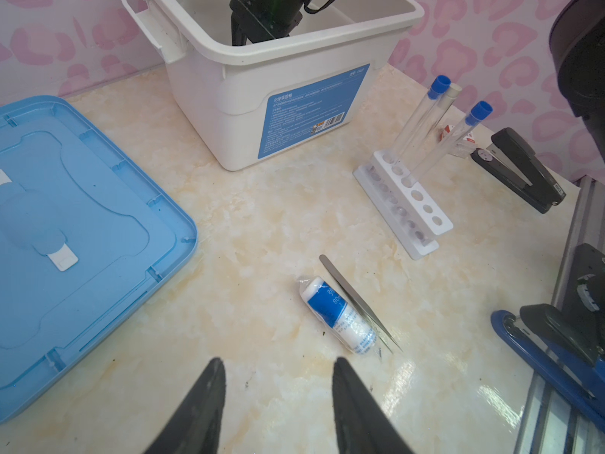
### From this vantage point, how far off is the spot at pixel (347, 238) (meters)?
0.362

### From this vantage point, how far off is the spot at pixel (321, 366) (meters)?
0.273

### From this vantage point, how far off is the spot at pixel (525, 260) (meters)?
0.425

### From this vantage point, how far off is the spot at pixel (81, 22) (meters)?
0.349

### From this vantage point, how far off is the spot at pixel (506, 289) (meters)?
0.388

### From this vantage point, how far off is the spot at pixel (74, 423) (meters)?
0.197

